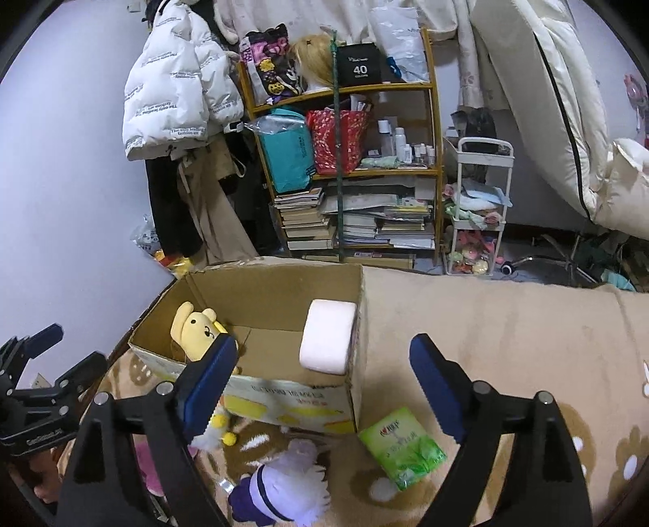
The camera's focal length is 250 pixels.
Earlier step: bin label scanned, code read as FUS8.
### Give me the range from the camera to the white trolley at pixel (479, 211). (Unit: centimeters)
70.3

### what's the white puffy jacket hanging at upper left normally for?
keeping warm in cold weather

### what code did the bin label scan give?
The bin label scan gave FUS8.

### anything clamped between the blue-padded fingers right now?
no, nothing clamped

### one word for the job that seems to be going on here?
tidying

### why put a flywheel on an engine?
to smooth out its rotation

